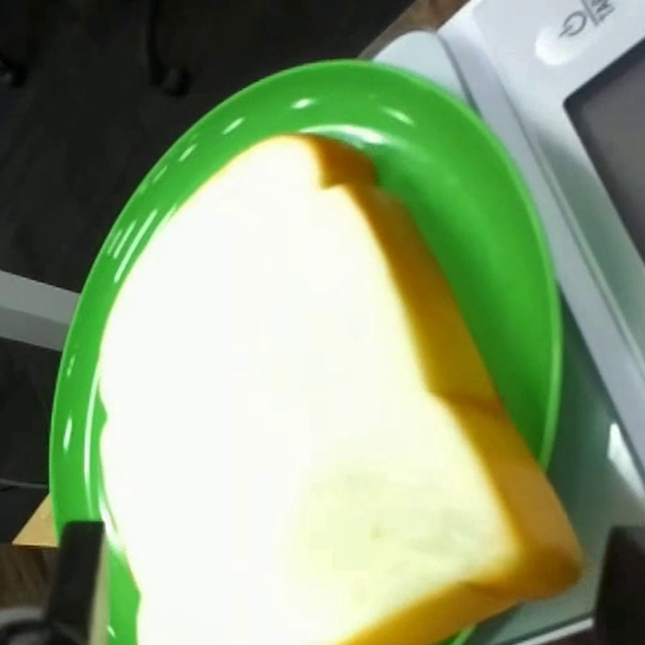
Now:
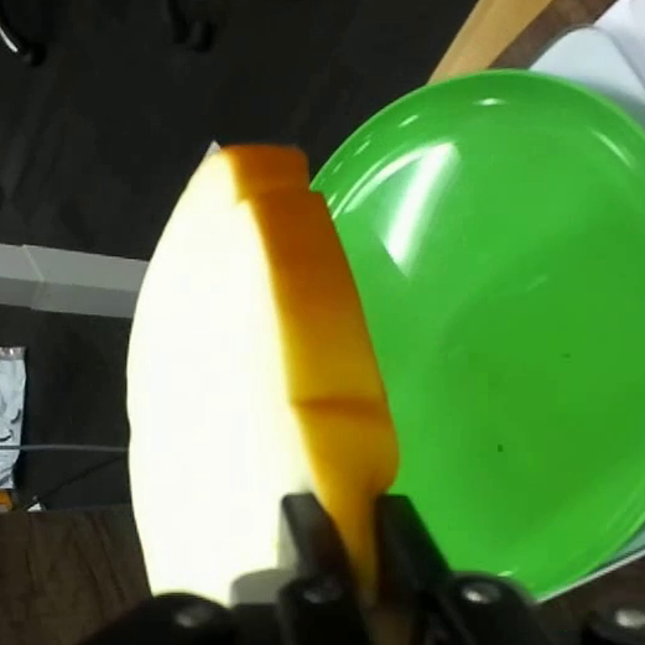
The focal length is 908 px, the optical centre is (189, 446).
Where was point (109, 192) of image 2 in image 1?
[66, 223]
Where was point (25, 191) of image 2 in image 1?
out of view
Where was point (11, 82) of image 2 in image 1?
out of view
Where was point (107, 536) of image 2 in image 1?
out of view
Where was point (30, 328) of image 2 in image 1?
out of view
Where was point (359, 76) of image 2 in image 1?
hidden
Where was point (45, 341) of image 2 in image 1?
out of view
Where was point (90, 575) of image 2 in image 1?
out of view
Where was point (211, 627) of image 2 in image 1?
on the gripper
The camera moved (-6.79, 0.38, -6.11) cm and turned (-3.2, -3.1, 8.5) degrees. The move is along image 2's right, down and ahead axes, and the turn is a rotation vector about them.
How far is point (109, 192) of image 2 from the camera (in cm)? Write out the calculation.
In image 1: (66, 223)
Lens distortion: small
Without the rotation = (66, 223) rotated by (3.2, 3.1, -8.5) degrees = (79, 188)
Shift in x = 79 - 109 = -30 px
Pixels from centre = 79 - 189 = -110 px
Depth = (focal length * move right - pixels from centre * move ahead) / shift = (908 * (-6.79) - (-110) * (-6.11)) / (-30) = (-6165.32 - 672.1) / (-30) = -6837.42 / (-30) = 227.9 cm
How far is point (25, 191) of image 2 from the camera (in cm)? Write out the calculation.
In image 1: out of view, so can't triangulate
Depth: about 261.2 cm
